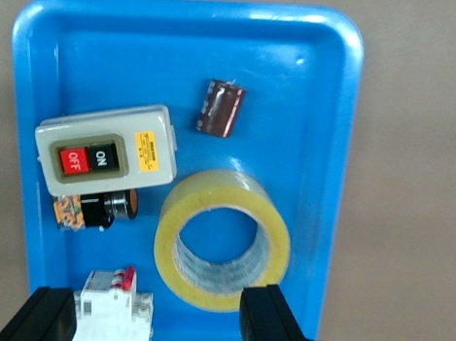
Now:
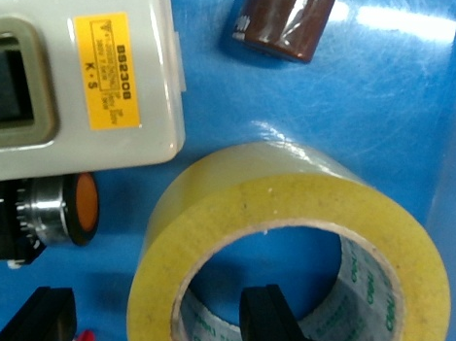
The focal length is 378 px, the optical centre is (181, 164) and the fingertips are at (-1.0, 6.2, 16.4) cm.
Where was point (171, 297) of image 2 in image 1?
[172, 238]
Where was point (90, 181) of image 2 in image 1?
[134, 192]
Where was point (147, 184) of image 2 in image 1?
[160, 191]
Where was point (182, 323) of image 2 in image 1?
[177, 251]
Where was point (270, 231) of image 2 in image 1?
[212, 210]
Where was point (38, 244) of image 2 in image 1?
[109, 220]
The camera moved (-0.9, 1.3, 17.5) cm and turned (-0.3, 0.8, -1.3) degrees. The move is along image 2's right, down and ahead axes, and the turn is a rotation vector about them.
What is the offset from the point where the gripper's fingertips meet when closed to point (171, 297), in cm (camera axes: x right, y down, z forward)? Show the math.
In image 1: (172, 238)
Lens distortion: small
With the camera's turn undone = (172, 238) rotated by (0.3, -0.8, 1.3) degrees = (165, 236)
Shift in y = 236 - 297 = -61 px
Pixels from centre = 236 - 164 = 72 px
Depth = (focal length × move down - pixels from centre × move ahead) / shift = (378 × 1.3 - 72 × 17.5) / (-61) = (491.4 - 1260) / (-61) = -768.6 / (-61) = 12.6 cm
Right of the camera = (x - centre x) × depth / focal length = (171 - 181) × 12.6 / 378 = -0.3 cm
Down from the camera = (y - centre y) × depth / focal length = (297 - 164) × 12.6 / 378 = 4.4 cm
Offset = (right, down, depth) - fingertips = (-0.3, 4.4, 12.6) - (-1.0, 6.2, 16.4) = (0.7, -1.8, -3.8) cm
If I closed now, would that point be between the fingertips? no
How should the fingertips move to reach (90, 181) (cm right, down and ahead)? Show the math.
In image 1: (134, 192)
Lens distortion: small
With the camera's turn undone = (134, 192) rotated by (0.3, -0.8, 1.3) degrees = (128, 189)
Shift in x = 128 - 90 = 38 px
Pixels from centre = 128 - 181 = -53 px
Depth = (focal length × move right - pixels from centre × move ahead) / shift = (378 × (-0.9) - (-53) × 17.5) / 38 = (-340.2 - (-927.5)) / 38 = 587.3 / 38 = 15.5 cm
Right of the camera = (x - centre x) × depth / focal length = (90 - 181) × 15.5 / 378 = -3.7 cm
Down from the camera = (y - centre y) × depth / focal length = (181 - 164) × 15.5 / 378 = 0.7 cm
Offset = (right, down, depth) - fingertips = (-3.7, 0.7, 15.5) - (-1.0, 6.2, 16.4) = (-2.7, -5.5, -0.9) cm
If I closed now, would that point be between the fingertips? no
